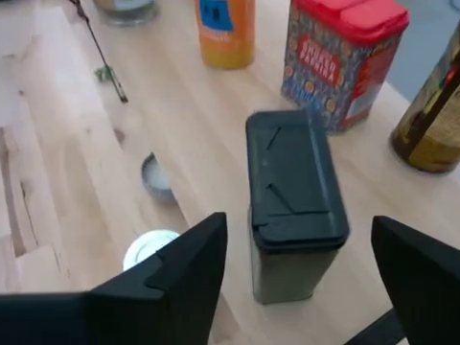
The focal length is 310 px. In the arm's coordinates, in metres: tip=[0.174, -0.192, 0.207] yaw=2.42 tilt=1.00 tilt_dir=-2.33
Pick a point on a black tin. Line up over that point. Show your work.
Black tin: pixel (293, 200)
Spot straight below the gripper: (301, 226)
Error right in the image ~ -0.005 m
Error up in the image ~ 0.002 m
Image right, in the arm's axes = (cos(yaw), sin(yaw)) = (cos(2.42), sin(2.42)) = (-0.751, 0.661)
Image up, in the arm's axes = (-sin(yaw), cos(yaw)) = (-0.661, -0.751)
Move = error right * image right + error up * image up = -0.005 * (-0.751, 0.661) + 0.002 * (-0.661, -0.751) = (0.002, -0.005) m
Target = tip + move = (0.174, -0.192) + (0.002, -0.005) = (0.176, -0.197) m
Length of the move = sqrt(0.002**2 + (-0.005)**2) = 0.005 m
Lined up to begin with (within 0.02 m)? 0.005 < 0.02, so yes
